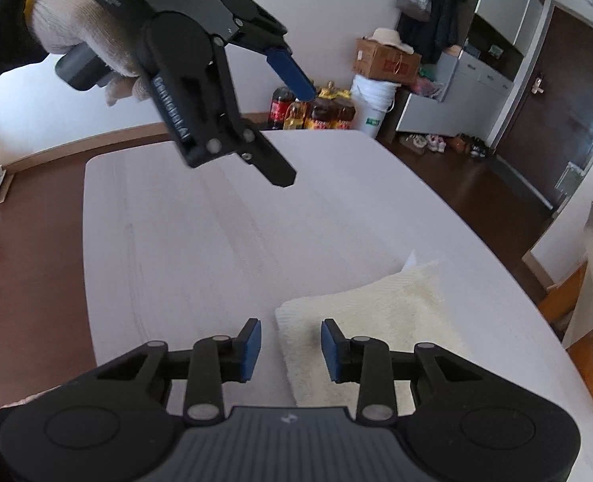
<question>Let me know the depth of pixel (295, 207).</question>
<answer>Roughly 277 millimetres.</answer>
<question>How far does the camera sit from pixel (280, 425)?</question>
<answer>Roughly 51 millimetres.</answer>
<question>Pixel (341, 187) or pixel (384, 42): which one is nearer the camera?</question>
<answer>Pixel (341, 187).</answer>
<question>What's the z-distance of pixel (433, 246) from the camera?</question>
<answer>Roughly 283 millimetres.</answer>
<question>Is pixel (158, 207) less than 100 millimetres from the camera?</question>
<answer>No.</answer>
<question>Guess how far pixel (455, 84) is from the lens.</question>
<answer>Roughly 1836 millimetres.</answer>
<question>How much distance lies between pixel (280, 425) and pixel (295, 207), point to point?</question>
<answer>Roughly 236 millimetres.</answer>
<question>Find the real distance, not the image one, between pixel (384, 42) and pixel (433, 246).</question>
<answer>Roughly 1804 millimetres.</answer>
